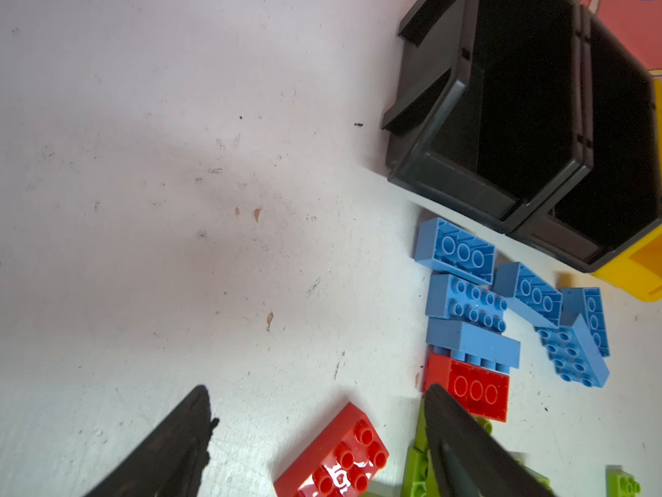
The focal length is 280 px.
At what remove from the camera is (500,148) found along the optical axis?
0.855 feet

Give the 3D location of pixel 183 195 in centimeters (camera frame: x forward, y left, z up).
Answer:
(16.0, 8.8, 3.0)

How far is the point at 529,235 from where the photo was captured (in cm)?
24.1

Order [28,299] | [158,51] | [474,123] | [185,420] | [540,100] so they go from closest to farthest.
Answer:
[185,420], [28,299], [158,51], [540,100], [474,123]

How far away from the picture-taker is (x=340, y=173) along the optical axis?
0.685 ft

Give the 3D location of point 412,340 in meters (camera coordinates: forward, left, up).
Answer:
(0.219, -0.062, -0.066)

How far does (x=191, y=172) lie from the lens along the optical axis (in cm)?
16.3

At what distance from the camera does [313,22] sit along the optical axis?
215mm

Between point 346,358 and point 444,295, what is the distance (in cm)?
8.6

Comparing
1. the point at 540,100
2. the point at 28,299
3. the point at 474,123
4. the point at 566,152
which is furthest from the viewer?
the point at 474,123

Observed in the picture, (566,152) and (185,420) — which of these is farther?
(566,152)

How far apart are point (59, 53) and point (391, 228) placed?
0.227 meters

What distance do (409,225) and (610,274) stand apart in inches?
8.92

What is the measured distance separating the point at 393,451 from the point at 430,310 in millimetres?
97

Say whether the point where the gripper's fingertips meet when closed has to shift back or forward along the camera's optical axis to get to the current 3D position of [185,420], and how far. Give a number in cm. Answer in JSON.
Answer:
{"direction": "back", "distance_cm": 1.7}

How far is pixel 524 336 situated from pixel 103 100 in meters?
0.372

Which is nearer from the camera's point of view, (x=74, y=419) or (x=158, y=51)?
(x=74, y=419)

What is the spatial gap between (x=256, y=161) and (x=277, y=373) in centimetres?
12.8

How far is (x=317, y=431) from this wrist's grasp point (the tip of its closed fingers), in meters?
0.104

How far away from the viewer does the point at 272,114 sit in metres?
0.190

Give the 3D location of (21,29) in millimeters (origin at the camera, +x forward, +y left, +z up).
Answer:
(135, 162, 107)

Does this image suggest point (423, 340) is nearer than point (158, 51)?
No

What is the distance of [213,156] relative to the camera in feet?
0.558

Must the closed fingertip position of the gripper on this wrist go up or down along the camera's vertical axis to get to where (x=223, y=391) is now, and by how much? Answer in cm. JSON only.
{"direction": "down", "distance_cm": 2.7}

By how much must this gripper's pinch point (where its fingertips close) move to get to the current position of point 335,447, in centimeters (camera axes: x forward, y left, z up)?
(6.9, -0.8, -5.8)

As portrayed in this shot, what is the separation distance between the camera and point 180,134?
6.42 inches

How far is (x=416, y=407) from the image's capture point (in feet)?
0.701
